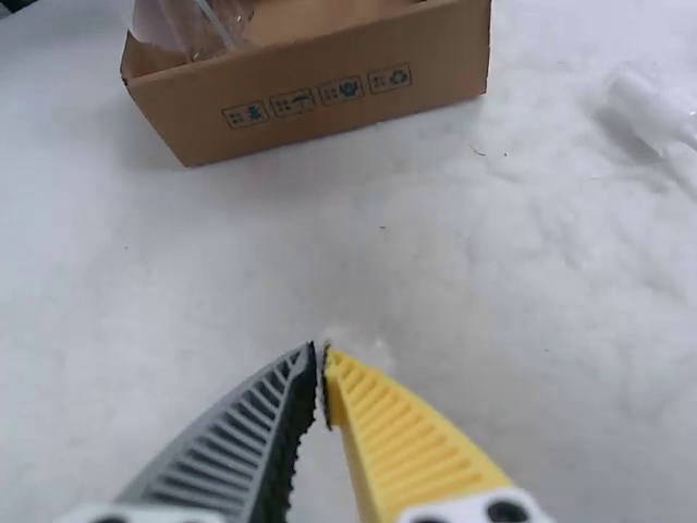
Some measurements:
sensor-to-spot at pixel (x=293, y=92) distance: 24.8 centimetres
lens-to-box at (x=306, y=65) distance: 23.7 centimetres
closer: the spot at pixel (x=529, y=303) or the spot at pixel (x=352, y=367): The spot at pixel (x=352, y=367)
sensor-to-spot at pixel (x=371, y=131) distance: 26.7 centimetres
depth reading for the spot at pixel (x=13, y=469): 20.6 centimetres
